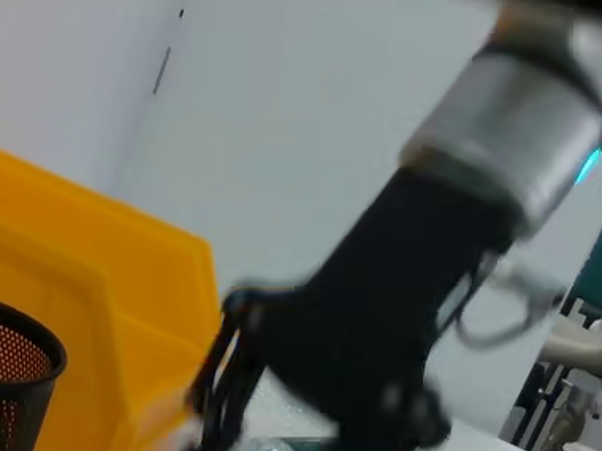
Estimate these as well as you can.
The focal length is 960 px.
Input: What's farther from the viewpoint: the spot at x=137, y=108 or the spot at x=76, y=371?
Output: The spot at x=137, y=108.
Input: The spot at x=412, y=2 — depth?
Output: 0.827 metres.
Input: Find the distance between the spot at x=119, y=176 and the camera.
Output: 0.890 metres.
Input: How far is the spot at x=285, y=34 from the spot at x=76, y=371?
Output: 0.487 metres.
Input: Estimate the camera's range to the spot at x=285, y=34.
Output: 0.855 metres.
Input: please estimate depth for the spot at x=322, y=216
Output: 0.862 metres.
Input: Report the depth value at the spot at x=306, y=32.
Output: 0.850 metres.
Input: What is the distance between the spot at x=306, y=32 and the spot at x=412, y=2, measured point to point?
Output: 0.091 metres.
